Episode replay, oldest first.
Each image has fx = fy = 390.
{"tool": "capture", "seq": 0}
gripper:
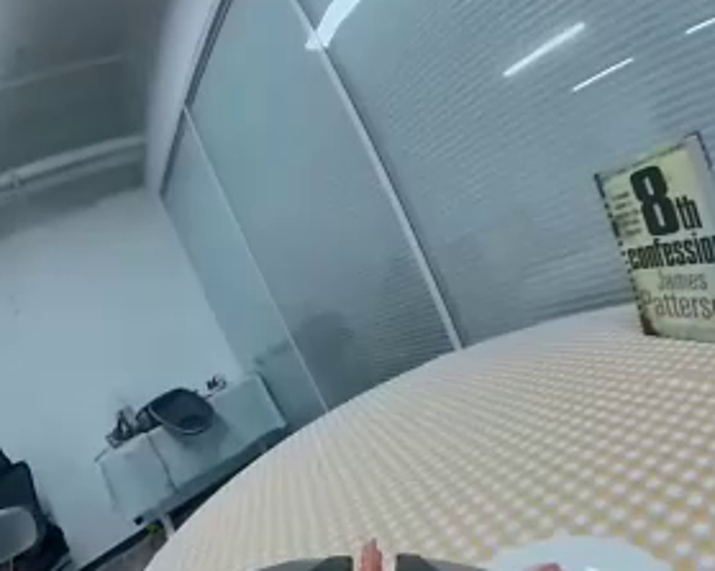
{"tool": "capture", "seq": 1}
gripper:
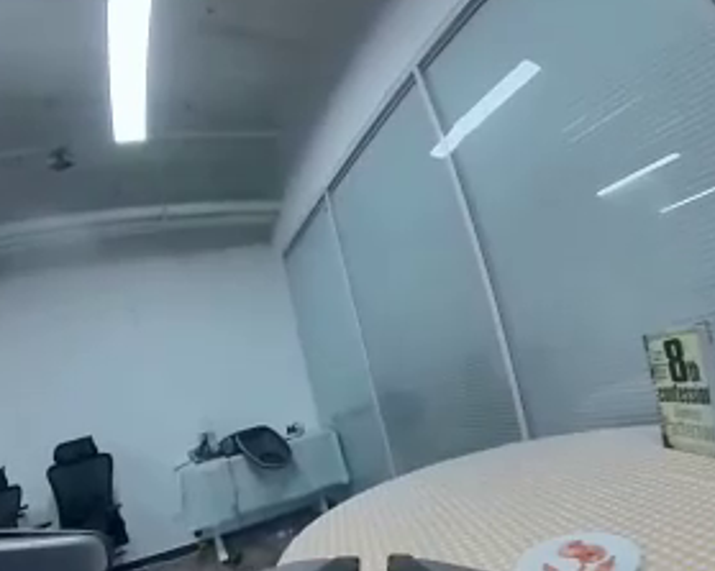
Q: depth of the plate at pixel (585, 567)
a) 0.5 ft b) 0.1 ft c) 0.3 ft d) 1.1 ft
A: d
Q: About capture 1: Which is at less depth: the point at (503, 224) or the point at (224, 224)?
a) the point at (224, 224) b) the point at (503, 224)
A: b
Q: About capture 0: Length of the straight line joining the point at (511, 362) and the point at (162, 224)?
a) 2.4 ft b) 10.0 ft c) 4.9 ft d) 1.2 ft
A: b
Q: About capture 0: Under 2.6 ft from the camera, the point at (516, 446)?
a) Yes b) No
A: a
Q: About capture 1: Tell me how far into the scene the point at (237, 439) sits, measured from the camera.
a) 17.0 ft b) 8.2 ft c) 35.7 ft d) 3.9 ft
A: b
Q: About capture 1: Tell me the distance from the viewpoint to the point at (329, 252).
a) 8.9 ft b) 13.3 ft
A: a
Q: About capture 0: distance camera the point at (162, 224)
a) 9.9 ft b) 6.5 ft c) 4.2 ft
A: a
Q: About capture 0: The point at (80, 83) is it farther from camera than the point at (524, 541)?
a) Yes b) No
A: a
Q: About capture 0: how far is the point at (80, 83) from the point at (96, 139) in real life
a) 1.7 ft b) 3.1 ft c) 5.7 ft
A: a
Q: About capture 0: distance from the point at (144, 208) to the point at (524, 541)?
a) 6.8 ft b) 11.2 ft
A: b
